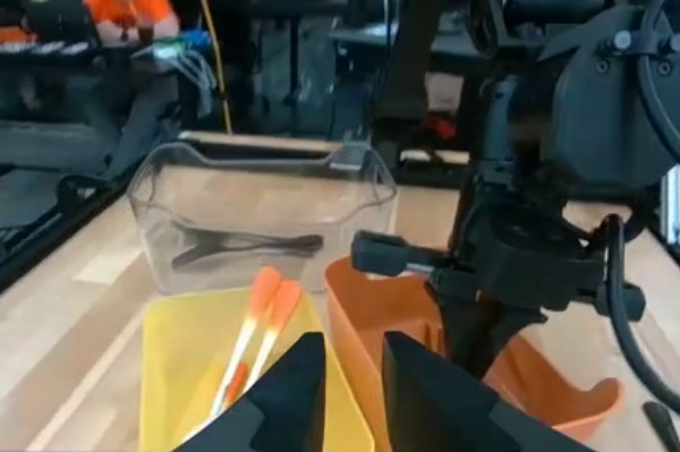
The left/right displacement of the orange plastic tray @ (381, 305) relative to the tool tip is 2.4 inches right.
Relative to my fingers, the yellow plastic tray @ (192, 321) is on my left.
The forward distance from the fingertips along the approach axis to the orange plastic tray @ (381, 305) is 12.9 inches.
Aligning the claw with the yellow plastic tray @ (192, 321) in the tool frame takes 3.9 inches left and 5.1 inches down.
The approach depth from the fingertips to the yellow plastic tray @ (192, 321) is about 10.7 inches.
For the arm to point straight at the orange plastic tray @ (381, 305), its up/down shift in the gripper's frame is 5.5 inches down.
